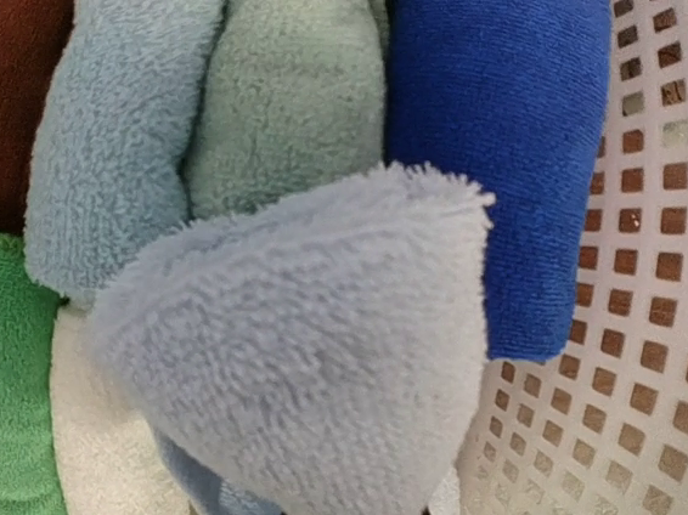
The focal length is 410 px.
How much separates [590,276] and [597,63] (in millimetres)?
56

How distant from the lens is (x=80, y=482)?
99mm

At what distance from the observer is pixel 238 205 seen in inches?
3.33

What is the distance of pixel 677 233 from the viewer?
0.071m

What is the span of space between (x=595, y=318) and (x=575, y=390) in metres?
0.021

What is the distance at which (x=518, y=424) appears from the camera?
4.67 inches

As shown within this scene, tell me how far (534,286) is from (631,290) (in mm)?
28

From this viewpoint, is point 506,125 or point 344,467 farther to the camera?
point 506,125

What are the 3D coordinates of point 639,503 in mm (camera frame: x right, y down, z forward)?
(70, 58, 67)

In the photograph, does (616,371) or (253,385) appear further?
(616,371)

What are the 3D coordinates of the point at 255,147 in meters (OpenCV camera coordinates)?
(-0.019, -0.023, 0.083)

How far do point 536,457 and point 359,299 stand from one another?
93 mm

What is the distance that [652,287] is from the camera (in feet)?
0.254

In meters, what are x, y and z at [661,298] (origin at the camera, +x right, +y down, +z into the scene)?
(0.073, 0.009, 0.074)

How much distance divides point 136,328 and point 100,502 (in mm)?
89

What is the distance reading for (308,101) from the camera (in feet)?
0.270

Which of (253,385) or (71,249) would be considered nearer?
(253,385)

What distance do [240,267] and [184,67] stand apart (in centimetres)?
5.4

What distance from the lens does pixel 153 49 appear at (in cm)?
7.7

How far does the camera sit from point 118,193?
0.080m

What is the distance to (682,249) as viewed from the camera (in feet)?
0.229
